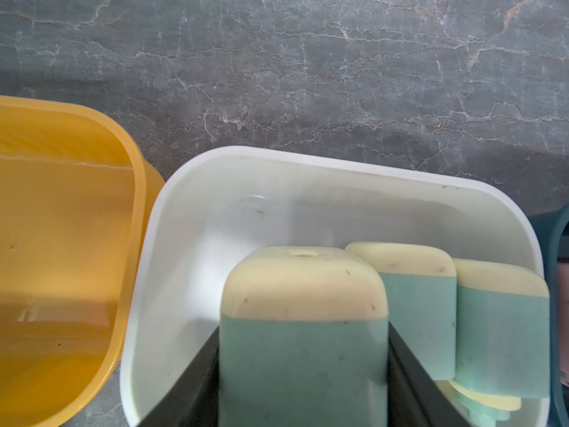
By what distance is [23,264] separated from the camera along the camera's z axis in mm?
195

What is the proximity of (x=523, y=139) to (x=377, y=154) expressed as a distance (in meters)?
0.16

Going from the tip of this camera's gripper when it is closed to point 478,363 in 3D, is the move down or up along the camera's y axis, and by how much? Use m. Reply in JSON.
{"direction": "down", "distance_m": 0.026}

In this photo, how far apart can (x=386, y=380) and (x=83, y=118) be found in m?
0.19

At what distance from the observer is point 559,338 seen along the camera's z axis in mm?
140

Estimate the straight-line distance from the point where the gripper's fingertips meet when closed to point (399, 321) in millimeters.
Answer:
58

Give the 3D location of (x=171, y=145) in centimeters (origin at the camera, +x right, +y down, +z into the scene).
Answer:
(-9.6, -5.5, 21.2)

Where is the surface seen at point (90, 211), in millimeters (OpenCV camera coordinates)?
(-152, -2, 200)

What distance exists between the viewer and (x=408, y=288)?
0.12 metres

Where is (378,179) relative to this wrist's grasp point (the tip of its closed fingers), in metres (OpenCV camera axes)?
(0.055, -0.069, 0.058)

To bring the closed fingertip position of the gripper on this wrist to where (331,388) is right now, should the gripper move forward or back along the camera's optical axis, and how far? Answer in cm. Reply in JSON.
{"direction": "back", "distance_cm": 2.7}

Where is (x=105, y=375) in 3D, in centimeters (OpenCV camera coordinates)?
(-9.0, 7.6, 13.0)

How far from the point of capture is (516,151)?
0.723 feet

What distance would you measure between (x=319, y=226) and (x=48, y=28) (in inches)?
11.37

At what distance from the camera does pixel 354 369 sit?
6.9 cm

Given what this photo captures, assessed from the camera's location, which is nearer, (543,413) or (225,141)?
(543,413)

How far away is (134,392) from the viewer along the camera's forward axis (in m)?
0.13

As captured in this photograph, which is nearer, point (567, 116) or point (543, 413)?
point (543, 413)

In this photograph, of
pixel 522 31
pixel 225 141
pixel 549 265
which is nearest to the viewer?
pixel 549 265

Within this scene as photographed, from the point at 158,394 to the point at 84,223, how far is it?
0.14 metres

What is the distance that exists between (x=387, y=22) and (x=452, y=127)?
12.1 cm

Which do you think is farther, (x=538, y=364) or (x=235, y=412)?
(x=538, y=364)

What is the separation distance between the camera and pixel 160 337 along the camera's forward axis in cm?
15.1

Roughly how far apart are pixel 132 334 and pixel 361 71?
10.29 inches

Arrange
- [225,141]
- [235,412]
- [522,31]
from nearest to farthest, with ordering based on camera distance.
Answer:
[235,412] → [225,141] → [522,31]

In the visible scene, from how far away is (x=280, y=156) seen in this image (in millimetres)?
146

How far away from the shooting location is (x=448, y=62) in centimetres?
23.0
